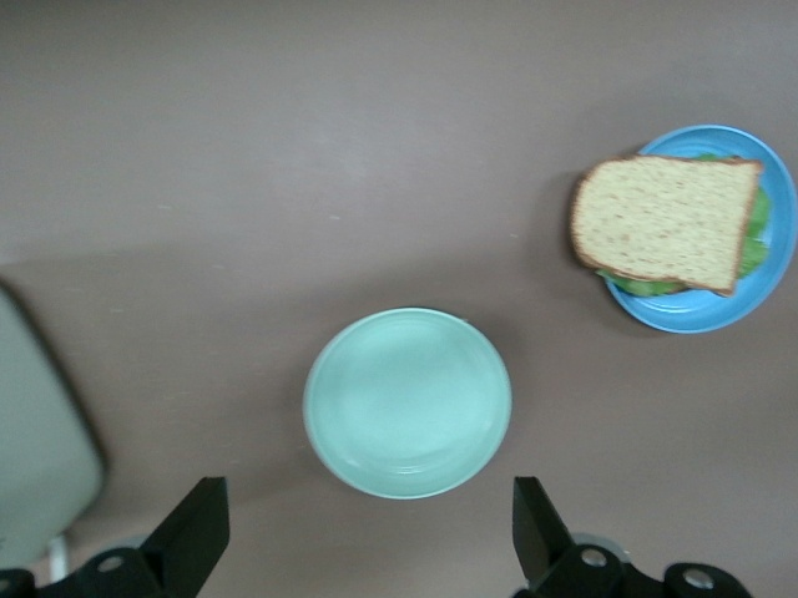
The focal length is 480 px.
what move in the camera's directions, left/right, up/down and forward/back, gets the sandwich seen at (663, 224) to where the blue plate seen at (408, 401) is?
22.7 centimetres to the left; 17.0 centimetres down; 6.5 centimetres forward.
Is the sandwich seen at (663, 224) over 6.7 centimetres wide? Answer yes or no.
Yes.
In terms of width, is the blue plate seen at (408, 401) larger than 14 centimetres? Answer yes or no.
Yes.
